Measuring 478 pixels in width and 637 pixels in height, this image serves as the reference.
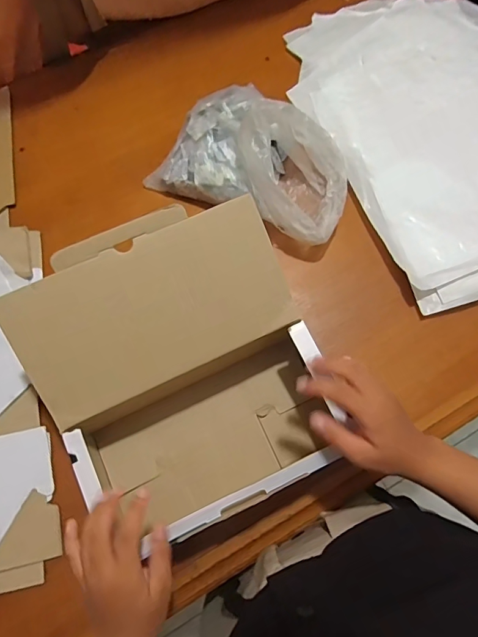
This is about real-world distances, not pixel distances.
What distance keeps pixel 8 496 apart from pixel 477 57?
915 millimetres

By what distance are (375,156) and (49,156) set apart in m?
0.485

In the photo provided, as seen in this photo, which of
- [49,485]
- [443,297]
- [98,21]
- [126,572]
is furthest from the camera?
[98,21]

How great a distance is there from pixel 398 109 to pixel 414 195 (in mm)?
151

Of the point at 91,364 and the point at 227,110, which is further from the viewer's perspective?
the point at 227,110

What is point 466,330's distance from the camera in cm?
55.4

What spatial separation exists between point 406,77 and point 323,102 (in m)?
0.138

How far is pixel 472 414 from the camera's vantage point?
20.91 inches

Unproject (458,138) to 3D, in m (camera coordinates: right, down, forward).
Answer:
(0.324, -0.266, 0.627)

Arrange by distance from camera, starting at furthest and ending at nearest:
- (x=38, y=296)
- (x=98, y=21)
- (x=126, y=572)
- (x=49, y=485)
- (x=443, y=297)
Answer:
(x=98, y=21) → (x=443, y=297) → (x=49, y=485) → (x=38, y=296) → (x=126, y=572)

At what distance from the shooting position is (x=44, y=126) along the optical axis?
65.0 cm

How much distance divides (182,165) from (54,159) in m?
0.207

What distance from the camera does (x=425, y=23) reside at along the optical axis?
0.681 metres

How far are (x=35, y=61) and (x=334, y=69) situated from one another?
1.598 ft

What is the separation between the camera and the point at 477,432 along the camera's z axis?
4.061 feet

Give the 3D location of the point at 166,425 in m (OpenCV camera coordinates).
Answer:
(-0.091, 0.136, 0.526)

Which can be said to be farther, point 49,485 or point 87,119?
point 87,119

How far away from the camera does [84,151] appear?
64.5 cm

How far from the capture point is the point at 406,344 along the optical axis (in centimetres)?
55.7

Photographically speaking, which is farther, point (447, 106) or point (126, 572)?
point (447, 106)

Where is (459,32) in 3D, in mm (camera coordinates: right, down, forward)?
(355, -461, 688)

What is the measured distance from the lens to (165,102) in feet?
2.187

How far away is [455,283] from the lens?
55.9cm
